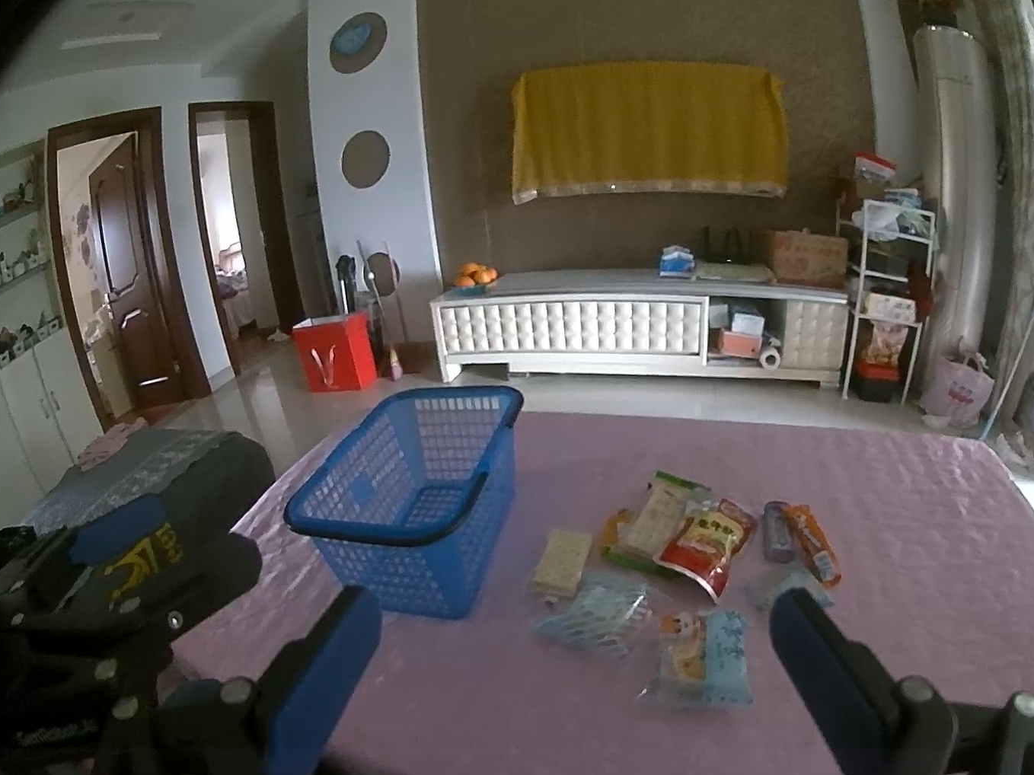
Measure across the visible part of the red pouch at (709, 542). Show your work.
True span ≈ 5.9 cm
Edges: (682, 524), (732, 557)
Span in pixels = √((732 - 682)² + (557 - 524)²) = 60 px
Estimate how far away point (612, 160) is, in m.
1.613
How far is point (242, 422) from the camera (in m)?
1.871
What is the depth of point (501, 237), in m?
1.953
